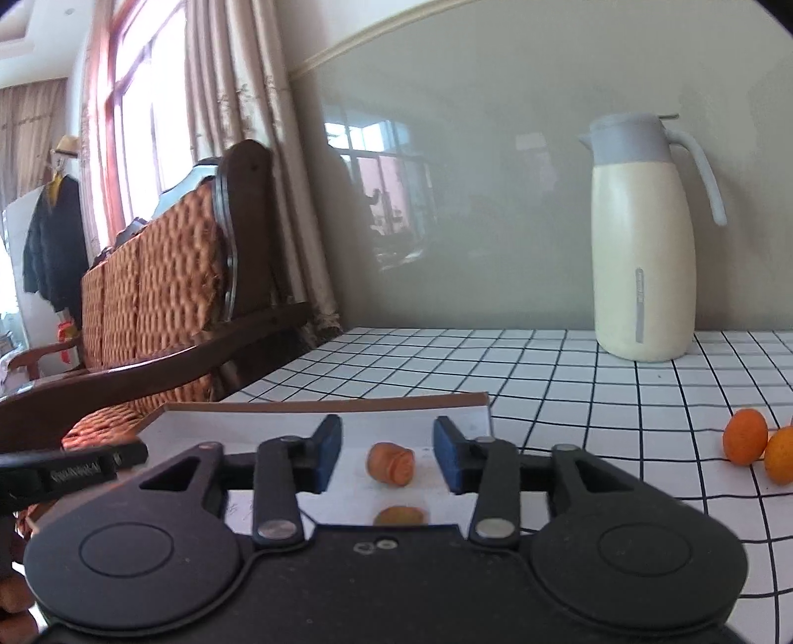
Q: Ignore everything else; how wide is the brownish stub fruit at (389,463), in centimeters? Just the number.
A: 3.4
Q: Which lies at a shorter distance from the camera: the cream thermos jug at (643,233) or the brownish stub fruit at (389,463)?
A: brownish stub fruit
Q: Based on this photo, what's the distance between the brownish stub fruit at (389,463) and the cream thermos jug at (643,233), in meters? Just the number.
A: 0.329
